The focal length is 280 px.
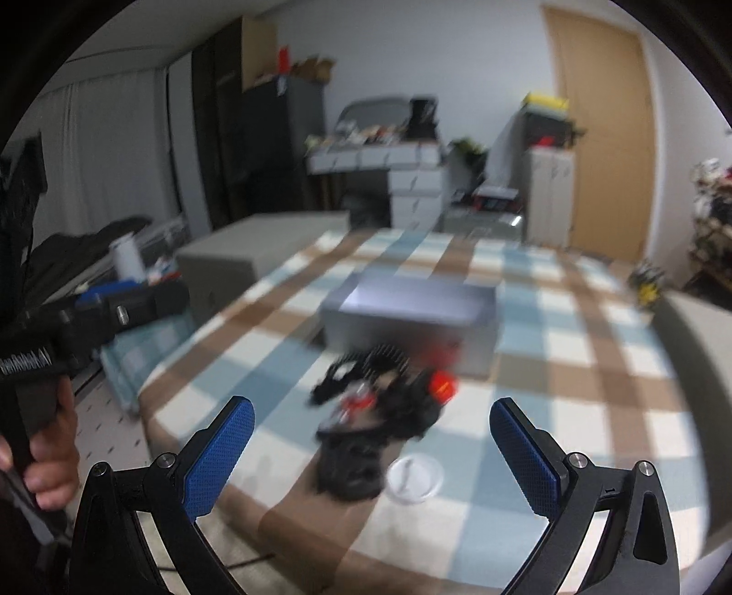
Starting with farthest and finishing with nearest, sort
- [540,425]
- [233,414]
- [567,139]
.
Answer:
[567,139], [540,425], [233,414]

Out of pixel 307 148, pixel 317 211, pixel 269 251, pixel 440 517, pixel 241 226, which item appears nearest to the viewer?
pixel 440 517

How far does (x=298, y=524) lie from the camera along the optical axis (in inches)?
6.08

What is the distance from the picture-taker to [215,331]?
1.228 feet

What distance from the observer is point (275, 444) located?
8.53 inches

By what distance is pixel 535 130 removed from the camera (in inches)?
47.51

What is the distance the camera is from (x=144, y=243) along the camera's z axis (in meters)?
1.21

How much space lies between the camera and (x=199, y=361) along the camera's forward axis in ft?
1.03

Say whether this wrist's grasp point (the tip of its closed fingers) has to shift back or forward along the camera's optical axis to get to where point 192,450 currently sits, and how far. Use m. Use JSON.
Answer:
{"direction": "back", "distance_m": 0.061}

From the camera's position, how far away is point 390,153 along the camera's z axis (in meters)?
1.56

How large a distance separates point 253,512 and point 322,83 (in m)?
2.72

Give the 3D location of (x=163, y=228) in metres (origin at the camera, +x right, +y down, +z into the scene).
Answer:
(-1.378, -0.578, 1.395)

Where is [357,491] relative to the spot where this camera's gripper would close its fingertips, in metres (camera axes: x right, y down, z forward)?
(-0.012, 0.077, 0.030)

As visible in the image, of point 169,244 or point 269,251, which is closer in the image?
point 269,251

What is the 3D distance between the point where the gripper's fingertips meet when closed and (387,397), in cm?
10.2

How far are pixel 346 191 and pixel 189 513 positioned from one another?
2.45 m

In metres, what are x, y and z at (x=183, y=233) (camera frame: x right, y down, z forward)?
(-1.240, -0.542, 1.469)

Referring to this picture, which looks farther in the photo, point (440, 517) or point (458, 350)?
point (458, 350)

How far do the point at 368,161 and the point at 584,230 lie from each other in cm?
172.1

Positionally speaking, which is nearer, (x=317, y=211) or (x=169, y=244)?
(x=169, y=244)

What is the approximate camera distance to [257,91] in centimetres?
153.2

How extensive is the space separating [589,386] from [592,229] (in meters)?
2.18

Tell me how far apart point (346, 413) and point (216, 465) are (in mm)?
175

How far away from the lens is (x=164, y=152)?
7.138 feet

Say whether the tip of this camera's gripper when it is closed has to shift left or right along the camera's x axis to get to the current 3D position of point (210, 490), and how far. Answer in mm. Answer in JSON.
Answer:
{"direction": "left", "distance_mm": 53}

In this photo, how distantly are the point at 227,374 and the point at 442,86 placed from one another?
89.57 inches

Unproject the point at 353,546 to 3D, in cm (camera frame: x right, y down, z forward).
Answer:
(-1.4, 15.2, 14.1)
